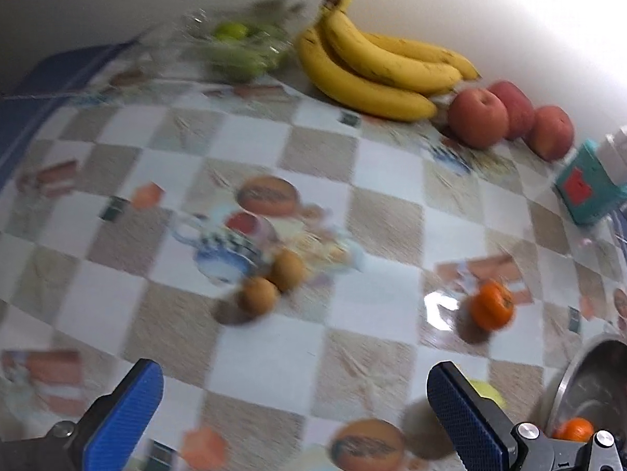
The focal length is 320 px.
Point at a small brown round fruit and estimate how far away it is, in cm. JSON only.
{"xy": [259, 295], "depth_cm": 19.9}
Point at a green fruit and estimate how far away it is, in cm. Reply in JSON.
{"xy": [227, 30], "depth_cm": 34.0}
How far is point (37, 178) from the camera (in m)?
0.257
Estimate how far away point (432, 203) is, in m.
0.266
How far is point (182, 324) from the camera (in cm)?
20.9
